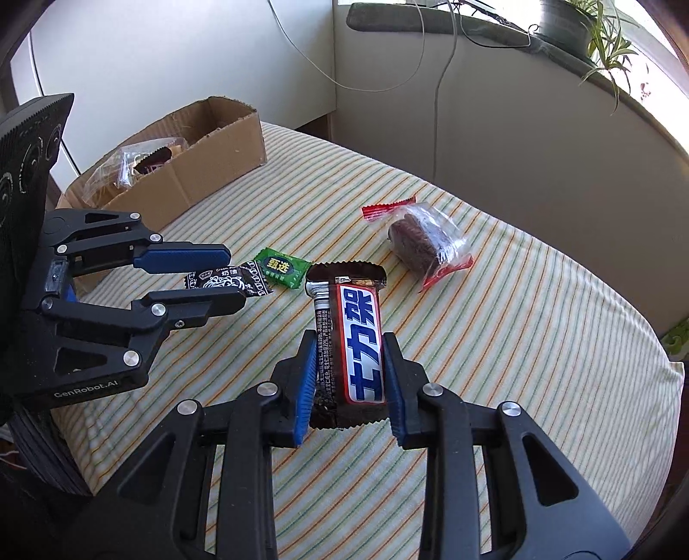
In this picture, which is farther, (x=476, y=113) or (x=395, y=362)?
(x=476, y=113)

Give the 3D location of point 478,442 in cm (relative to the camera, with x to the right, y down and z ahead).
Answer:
(4.1, 5.3, 6.2)

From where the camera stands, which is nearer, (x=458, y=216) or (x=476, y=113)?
(x=458, y=216)

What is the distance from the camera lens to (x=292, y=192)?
0.761 feet

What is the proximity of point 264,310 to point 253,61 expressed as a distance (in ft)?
1.620

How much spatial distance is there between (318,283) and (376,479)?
4.37 inches

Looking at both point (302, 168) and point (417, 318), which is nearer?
point (417, 318)

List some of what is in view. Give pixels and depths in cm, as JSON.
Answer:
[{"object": "chocolate bar", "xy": [359, 340], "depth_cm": 10.8}, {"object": "small candy packet", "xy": [281, 269], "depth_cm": 17.9}, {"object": "wrapped cake", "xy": [424, 245], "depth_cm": 16.2}]

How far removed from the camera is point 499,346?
0.149 metres

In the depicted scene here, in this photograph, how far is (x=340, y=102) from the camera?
0.601m

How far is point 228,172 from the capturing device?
0.235 meters

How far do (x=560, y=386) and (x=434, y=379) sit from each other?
99mm

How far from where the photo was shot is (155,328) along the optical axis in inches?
3.48

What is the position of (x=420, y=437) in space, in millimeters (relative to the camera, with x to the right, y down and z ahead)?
(22, 48, 64)

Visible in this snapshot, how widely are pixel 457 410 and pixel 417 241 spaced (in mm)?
117

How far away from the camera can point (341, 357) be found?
10.3 cm

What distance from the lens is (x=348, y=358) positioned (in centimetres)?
10.3

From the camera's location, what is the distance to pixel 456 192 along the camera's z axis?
22.26 inches
